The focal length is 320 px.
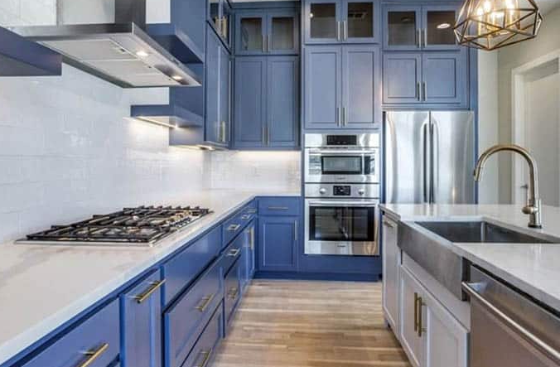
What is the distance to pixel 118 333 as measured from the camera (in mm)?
941

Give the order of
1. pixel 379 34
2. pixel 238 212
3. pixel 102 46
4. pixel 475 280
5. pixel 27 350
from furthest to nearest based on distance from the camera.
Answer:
pixel 379 34
pixel 238 212
pixel 102 46
pixel 475 280
pixel 27 350

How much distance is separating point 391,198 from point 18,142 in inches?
113

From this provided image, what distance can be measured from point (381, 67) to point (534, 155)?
89.4 inches

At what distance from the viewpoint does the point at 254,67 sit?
11.3ft

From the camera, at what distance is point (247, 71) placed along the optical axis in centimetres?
345

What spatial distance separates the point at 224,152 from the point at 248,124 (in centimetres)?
60

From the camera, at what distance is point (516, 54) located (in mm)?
3698

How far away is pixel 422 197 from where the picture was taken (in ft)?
10.3

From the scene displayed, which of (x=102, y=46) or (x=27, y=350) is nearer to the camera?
(x=27, y=350)

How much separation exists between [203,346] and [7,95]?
54.6 inches

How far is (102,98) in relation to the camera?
185 centimetres

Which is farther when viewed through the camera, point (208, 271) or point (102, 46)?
point (208, 271)

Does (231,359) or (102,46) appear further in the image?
(231,359)

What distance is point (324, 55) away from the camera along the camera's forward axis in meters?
3.18

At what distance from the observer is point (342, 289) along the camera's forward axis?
10.1 ft

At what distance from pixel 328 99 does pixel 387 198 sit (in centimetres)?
118

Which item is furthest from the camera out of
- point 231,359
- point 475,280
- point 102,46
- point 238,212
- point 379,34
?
point 379,34

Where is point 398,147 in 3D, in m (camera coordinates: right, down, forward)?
(1.22, -0.37, 3.15)

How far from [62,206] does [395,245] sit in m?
1.82

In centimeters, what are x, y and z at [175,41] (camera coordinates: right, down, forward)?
(-55, -75, 168)

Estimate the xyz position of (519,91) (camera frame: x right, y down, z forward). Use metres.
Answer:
(2.99, -1.14, 3.68)

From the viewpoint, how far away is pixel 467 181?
3.12 meters
